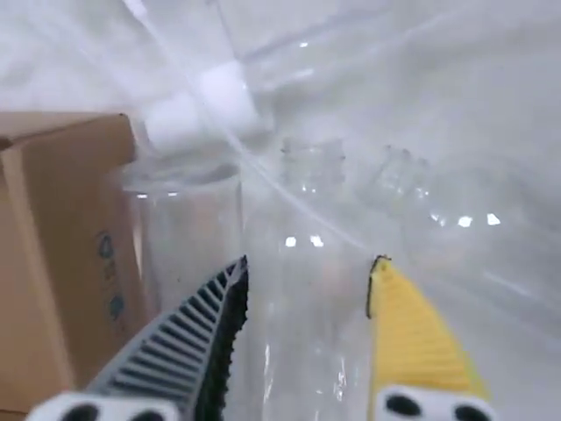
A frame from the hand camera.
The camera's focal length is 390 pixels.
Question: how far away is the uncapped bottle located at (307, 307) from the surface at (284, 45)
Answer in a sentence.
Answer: The estimated distance from the uncapped bottle located at (307, 307) to the surface at (284, 45) is 0.104 m.

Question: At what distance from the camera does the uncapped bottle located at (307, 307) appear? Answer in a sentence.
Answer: From the lens, the uncapped bottle located at (307, 307) is about 0.168 m away.

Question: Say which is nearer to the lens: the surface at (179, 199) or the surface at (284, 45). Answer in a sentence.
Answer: Between the surface at (179, 199) and the surface at (284, 45), the one more in the foreground is the surface at (284, 45).

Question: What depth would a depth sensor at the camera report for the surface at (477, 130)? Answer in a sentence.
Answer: The depth at the surface at (477, 130) is 0.136 m.

